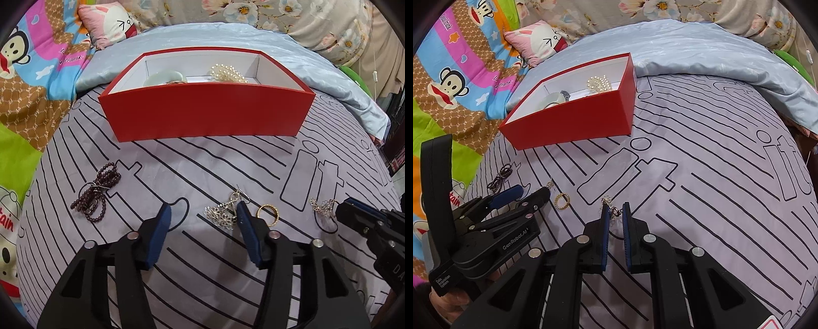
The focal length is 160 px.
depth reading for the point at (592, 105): 16.8 cm
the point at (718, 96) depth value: 20.2 cm
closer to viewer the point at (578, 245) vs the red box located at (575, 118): The point at (578, 245)
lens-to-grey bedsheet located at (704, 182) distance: 13.8 cm
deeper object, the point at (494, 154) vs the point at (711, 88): The point at (494, 154)
